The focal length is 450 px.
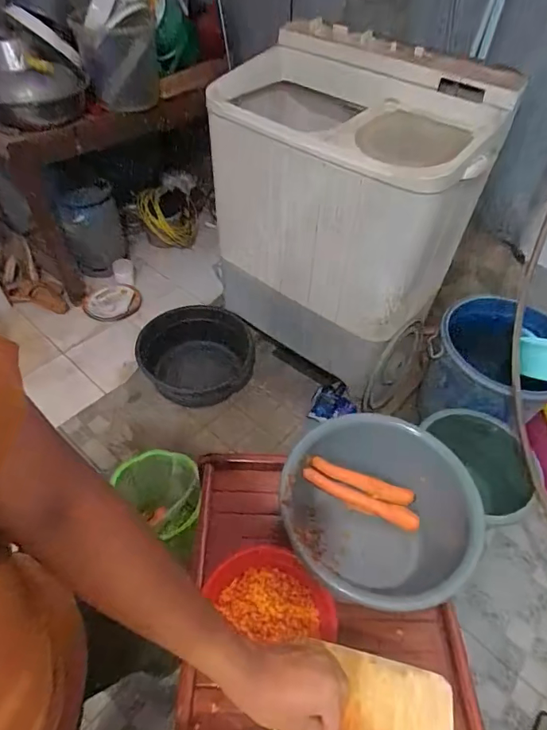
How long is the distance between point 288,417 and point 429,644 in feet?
3.50

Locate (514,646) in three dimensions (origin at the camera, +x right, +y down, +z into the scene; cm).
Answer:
(65.6, 76.7, 122.2)

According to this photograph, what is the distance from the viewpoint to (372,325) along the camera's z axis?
132.3 cm

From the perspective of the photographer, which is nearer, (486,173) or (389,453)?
(389,453)

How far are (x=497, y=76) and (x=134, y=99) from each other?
3.476ft

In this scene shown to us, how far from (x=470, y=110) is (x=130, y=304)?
4.771 ft

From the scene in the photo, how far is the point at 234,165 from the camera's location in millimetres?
1405

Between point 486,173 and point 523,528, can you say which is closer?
point 486,173

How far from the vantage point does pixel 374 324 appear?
131.6cm

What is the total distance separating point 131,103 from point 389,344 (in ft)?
3.83

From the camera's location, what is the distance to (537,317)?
148.8 centimetres

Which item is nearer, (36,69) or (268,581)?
(268,581)

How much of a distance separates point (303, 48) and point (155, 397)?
120.4 cm

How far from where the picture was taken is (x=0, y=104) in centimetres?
136.6

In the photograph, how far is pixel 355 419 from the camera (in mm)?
794

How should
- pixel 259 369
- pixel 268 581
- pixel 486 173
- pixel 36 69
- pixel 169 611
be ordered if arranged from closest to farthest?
pixel 169 611
pixel 268 581
pixel 486 173
pixel 36 69
pixel 259 369

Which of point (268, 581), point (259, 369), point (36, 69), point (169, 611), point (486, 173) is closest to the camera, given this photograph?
point (169, 611)

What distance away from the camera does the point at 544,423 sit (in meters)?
1.50

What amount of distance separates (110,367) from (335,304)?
91.1 centimetres

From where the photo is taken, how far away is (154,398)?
1.66 metres

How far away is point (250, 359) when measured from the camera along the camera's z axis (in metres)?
1.69

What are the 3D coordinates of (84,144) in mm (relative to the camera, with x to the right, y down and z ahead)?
(-841, -983, 2002)

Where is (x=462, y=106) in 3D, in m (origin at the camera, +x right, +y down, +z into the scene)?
(0.496, -0.677, 1.179)
